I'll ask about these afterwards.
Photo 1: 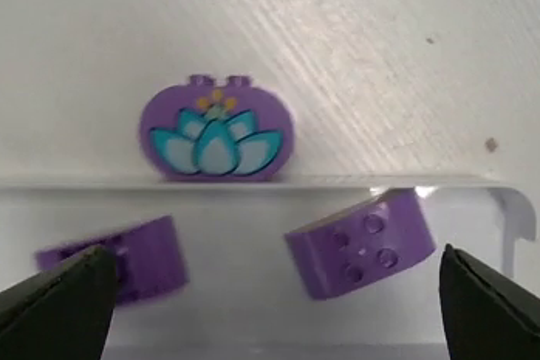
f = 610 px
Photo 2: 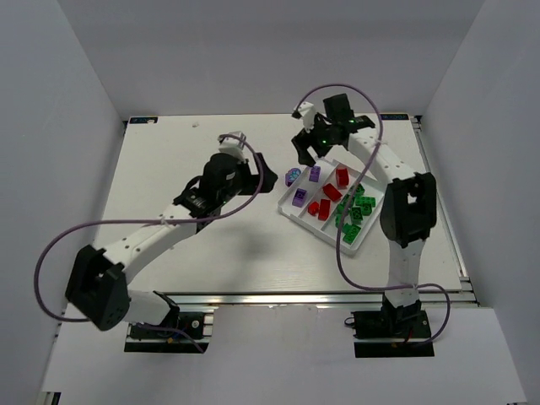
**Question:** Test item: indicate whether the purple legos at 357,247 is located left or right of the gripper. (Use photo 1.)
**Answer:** right

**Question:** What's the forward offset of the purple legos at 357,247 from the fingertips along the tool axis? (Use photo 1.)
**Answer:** 6.5 centimetres

